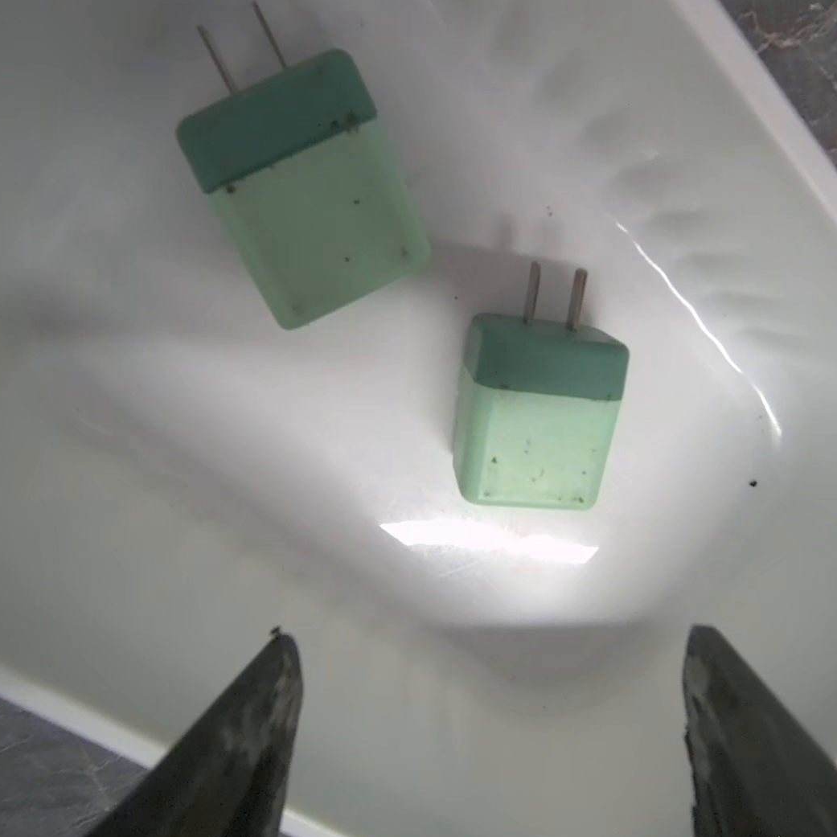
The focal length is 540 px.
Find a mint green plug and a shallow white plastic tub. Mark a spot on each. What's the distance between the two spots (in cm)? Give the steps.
Mint green plug: pixel (287, 151), depth ≈ 11.5 cm
Shallow white plastic tub: pixel (40, 459), depth ≈ 12.2 cm
Difference across the image ≈ 8.6 cm
Depth difference = 12.2 - 11.5 = 0.7 cm
Straight-line distance = √(difference across the image² + depth difference²) = √(8.6² + 0.7²) = 8.6 cm
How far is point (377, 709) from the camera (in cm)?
14.6
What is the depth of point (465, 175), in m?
0.148
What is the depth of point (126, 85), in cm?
13.0
